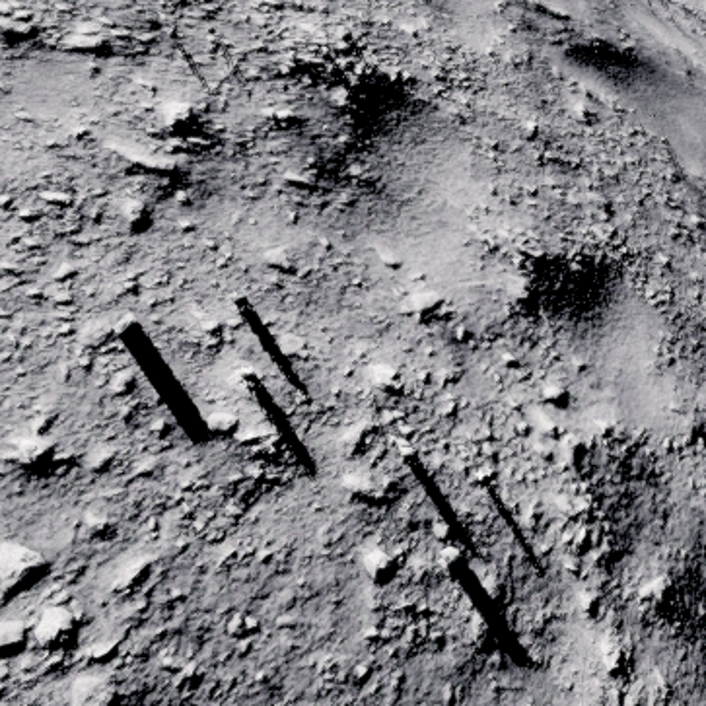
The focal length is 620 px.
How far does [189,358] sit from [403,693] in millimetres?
918

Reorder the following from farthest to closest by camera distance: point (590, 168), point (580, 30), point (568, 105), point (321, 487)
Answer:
point (580, 30) > point (568, 105) > point (590, 168) > point (321, 487)

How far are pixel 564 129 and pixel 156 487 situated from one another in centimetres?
282

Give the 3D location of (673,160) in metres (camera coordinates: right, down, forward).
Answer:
(1.88, -1.10, 3.72)

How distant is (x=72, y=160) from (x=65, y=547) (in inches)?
41.9

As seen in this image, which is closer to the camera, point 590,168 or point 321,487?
point 321,487

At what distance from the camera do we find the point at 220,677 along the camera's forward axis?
3.77ft

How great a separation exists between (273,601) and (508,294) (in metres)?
1.43

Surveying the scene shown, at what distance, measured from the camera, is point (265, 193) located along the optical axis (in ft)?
6.54

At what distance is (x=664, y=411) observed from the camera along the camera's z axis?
90.3 inches

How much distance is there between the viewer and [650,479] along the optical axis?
2.04 meters

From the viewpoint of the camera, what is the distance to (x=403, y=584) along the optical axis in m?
1.43

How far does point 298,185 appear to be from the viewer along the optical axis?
6.83 feet

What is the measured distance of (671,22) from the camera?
558 centimetres

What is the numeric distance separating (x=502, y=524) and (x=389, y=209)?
1153 mm

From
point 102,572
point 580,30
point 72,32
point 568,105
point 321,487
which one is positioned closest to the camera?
point 102,572

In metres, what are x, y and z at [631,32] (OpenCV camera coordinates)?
(2.00, -2.26, 4.68)

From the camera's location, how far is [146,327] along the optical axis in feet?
5.03

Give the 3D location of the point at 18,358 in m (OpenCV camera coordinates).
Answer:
(-0.71, 0.02, 1.35)

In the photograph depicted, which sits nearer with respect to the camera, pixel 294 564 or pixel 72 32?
pixel 294 564

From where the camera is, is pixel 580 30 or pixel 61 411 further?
pixel 580 30

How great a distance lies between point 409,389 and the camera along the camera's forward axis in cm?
179

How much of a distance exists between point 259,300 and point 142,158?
21.4 inches
